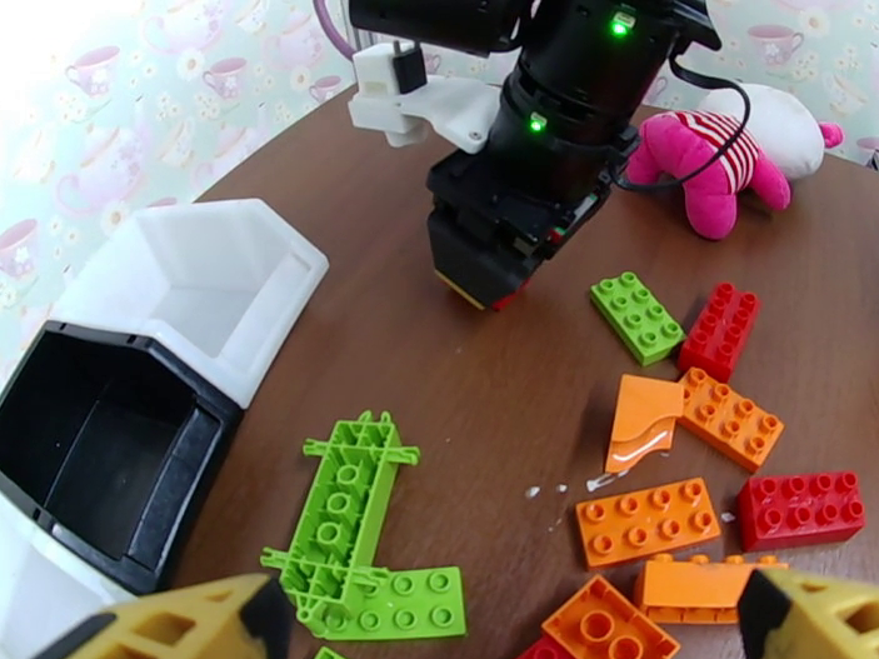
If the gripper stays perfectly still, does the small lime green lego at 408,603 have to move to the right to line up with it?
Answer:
yes
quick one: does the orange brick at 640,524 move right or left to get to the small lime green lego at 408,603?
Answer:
left
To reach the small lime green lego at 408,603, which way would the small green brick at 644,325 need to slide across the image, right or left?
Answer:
left
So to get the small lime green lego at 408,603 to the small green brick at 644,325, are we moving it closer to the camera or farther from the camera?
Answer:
farther
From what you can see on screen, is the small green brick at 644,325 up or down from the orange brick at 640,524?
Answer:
up
